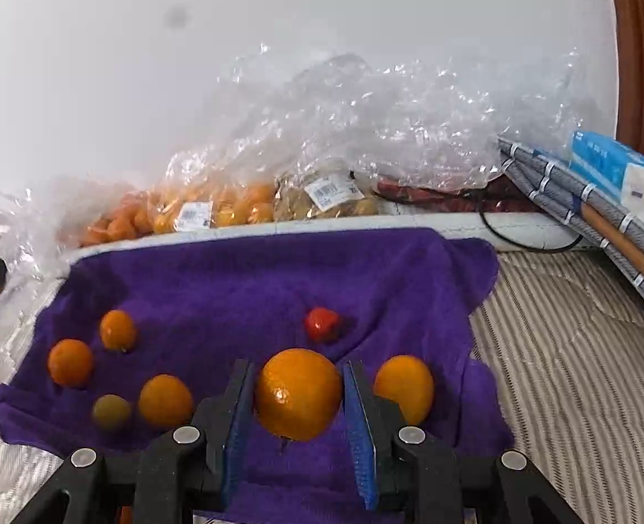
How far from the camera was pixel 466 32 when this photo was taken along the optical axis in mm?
333

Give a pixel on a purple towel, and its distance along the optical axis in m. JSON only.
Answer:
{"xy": [247, 283], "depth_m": 0.289}

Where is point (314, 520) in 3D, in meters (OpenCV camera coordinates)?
(-0.001, 0.113, 0.119)

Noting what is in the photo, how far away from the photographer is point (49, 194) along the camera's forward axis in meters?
0.295

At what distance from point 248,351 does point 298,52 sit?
34.6cm

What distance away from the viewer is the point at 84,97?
0.375 meters

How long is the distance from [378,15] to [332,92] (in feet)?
0.396

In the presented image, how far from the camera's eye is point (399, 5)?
1.060 ft

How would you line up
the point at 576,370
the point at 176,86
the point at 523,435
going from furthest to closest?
the point at 176,86 → the point at 576,370 → the point at 523,435

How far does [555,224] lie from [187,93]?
0.449 meters

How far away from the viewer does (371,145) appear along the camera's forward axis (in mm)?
340

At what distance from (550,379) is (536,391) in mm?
16

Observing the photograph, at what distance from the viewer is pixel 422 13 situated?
0.326 m

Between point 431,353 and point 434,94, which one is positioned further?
point 434,94

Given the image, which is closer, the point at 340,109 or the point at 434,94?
the point at 434,94

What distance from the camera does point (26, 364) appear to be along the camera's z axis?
0.645 ft

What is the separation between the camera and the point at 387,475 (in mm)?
67

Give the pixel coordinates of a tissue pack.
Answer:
[626,177]

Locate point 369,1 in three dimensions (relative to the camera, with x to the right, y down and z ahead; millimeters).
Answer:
(63, -313, 323)

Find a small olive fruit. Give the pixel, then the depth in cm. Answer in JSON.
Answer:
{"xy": [112, 409], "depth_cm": 17.3}

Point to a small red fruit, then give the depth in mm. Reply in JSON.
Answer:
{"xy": [323, 323], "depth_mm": 216}
